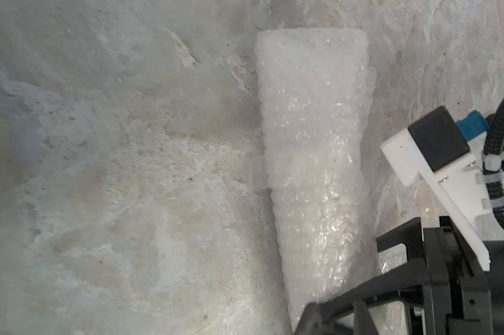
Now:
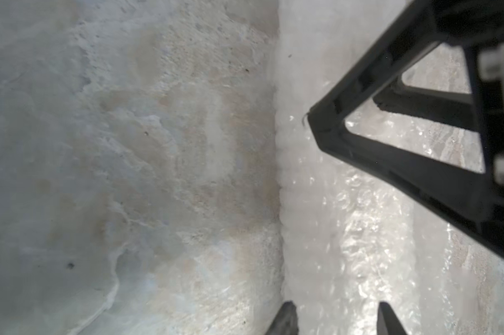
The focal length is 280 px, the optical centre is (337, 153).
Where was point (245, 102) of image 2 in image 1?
[192, 208]
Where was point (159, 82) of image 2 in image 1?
[108, 213]
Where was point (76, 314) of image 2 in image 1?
out of view
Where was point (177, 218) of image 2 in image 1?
[137, 327]
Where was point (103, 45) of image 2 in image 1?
[49, 194]
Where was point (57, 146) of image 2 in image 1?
[15, 297]
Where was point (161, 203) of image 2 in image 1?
[121, 318]
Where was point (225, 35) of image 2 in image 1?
[166, 153]
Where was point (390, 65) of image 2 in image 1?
moved
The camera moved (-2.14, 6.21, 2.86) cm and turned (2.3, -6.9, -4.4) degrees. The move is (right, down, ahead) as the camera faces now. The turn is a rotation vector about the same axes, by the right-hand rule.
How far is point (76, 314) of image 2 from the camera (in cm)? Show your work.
Same point in image 1: out of view, so can't triangulate
Depth by eye: about 12.2 cm
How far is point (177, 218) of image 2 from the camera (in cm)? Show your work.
Same point in image 1: (137, 327)
Lens distortion: small, but non-square pixels can throw off triangulation
Depth by eye: about 14.3 cm
